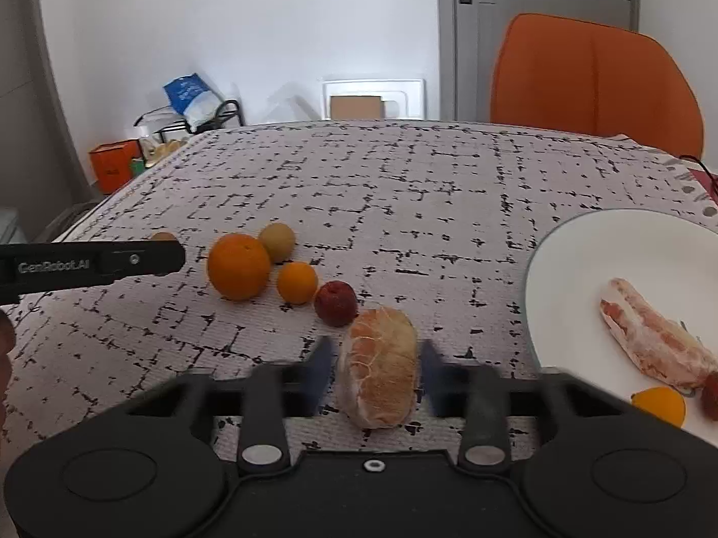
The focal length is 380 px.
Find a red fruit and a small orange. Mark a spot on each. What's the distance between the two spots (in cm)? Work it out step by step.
Red fruit: at (336, 304), depth ≈ 20.1 cm
Small orange: at (237, 266), depth ≈ 21.3 cm
Difference across the image ≈ 6.3 cm
Depth difference = 21.3 - 20.1 = 1.2 cm
Total distance = √(difference across the image² + depth difference²) = √(6.3² + 1.2²) = 6.4 cm
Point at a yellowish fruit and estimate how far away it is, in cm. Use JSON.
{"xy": [664, 402], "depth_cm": 12.0}
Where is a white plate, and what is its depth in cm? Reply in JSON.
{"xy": [689, 274], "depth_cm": 18.8}
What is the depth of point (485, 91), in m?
1.489
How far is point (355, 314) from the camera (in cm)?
20.8
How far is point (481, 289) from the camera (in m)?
0.222
